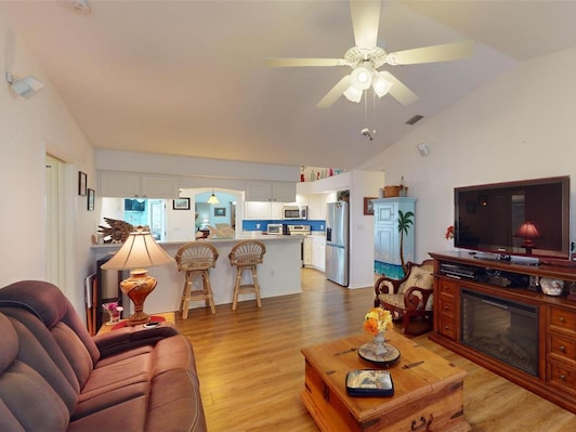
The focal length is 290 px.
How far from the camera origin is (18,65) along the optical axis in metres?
2.11

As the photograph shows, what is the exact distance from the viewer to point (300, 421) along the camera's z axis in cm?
198

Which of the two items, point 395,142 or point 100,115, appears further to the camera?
point 395,142

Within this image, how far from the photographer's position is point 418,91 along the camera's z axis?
3268 mm

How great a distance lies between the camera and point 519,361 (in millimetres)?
2409

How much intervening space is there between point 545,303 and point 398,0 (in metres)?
2.60

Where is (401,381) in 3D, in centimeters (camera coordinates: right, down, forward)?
(67, 98, 169)

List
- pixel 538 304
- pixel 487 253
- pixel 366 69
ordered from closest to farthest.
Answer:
pixel 366 69
pixel 538 304
pixel 487 253

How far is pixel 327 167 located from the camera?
5.32m

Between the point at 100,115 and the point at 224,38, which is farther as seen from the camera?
the point at 100,115

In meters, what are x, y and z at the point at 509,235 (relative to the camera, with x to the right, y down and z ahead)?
(2.10, 0.18, 2.63)

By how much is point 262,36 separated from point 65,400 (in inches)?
105

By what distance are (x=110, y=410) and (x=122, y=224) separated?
319 cm

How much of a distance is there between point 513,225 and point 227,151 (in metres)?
3.71

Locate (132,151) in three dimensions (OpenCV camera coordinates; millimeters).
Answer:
(-2263, -953, 4375)

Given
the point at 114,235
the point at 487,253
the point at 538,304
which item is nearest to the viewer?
the point at 538,304

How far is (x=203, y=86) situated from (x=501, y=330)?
373 cm

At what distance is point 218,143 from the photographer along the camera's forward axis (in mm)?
4200

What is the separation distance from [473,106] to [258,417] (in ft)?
12.6

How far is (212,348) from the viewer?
3104 mm

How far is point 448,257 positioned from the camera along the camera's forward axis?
299 centimetres

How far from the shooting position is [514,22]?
2219 millimetres

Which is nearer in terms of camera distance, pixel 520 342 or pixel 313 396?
pixel 313 396
